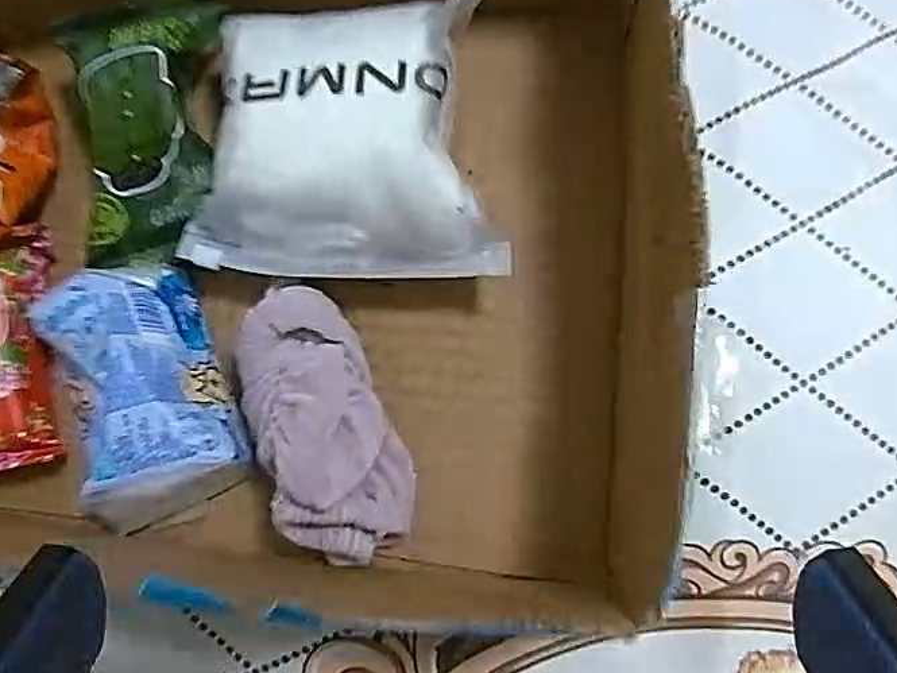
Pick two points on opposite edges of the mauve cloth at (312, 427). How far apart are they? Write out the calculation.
Physical span ≈ 4.6 cm
Edges: (255, 443), (382, 409)
Span in pixels = √((382 - 255)² + (443 - 409)²) = 131 px
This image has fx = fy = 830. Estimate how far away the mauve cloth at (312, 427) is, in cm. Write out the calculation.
Depth = focal length × physical span / span in pixels = 830 × 4.6 / 131 = 29.1 cm
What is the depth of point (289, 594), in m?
0.21
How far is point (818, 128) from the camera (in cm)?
33.7
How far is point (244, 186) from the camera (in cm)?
29.4
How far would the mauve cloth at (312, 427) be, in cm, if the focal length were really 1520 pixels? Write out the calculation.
Depth = focal length × physical span / span in pixels = 1520 × 4.6 / 131 = 53.4 cm
